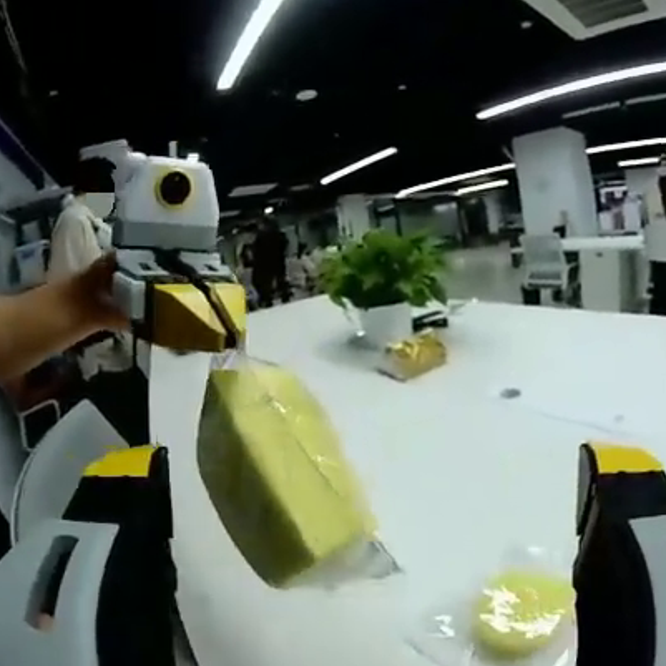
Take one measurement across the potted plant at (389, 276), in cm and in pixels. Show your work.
True size ≈ 28.4 cm
Opposite edges: (356, 307), (431, 239)
Apparent size = sqrt((431 - 356)^2 + (307 - 239)^2) = 101 px
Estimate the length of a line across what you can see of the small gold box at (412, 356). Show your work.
True size ≈ 16.1 cm
Opposite edges: (381, 370), (443, 344)
Apparent size = sqrt((443 - 381)^2 + (370 - 344)^2) = 67 px
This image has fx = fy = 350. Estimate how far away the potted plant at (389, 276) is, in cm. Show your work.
Depth = focal length * true size / apparent size = 350 * 28.4 / 101 = 98.4 cm
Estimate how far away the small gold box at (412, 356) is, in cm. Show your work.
Depth = focal length * true size / apparent size = 350 * 16.1 / 67 = 84.1 cm
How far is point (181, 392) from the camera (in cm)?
85.9
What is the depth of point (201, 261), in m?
0.219
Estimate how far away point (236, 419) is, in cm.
11.8
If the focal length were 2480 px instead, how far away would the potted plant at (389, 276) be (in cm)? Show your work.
Depth = focal length * true size / apparent size = 2480 * 28.4 / 101 = 697.3 cm
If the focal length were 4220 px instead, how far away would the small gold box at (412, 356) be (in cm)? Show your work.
Depth = focal length * true size / apparent size = 4220 * 16.1 / 67 = 1014.1 cm
